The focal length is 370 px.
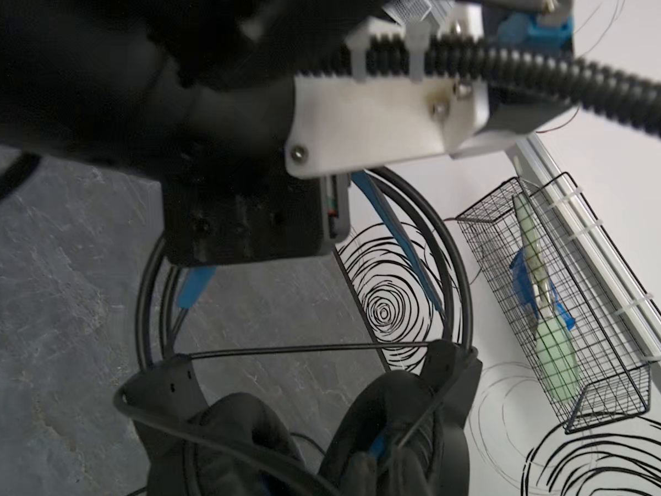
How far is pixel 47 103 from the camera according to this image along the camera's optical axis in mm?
78

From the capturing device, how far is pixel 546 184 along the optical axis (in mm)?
503

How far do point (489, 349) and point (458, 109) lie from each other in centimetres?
58.7

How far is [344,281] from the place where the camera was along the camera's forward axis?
75.1 cm

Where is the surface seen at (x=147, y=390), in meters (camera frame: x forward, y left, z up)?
(0.195, 0.088, -0.066)

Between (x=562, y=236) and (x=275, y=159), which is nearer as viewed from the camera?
(x=275, y=159)

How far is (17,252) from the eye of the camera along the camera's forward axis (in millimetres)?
435

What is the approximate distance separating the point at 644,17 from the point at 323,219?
1.978 ft

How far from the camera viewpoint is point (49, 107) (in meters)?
0.079

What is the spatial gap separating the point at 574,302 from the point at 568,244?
80 millimetres

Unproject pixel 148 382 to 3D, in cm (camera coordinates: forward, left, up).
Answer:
(19.6, 8.8, -6.3)

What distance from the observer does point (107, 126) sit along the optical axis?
0.090 metres

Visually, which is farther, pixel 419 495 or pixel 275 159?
pixel 275 159

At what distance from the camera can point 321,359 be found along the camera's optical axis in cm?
60.8

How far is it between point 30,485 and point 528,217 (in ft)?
1.720

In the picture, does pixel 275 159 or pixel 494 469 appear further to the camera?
pixel 494 469

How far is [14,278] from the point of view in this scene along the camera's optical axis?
420 millimetres

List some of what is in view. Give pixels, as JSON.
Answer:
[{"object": "matte black over-ear headset", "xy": [299, 472]}]
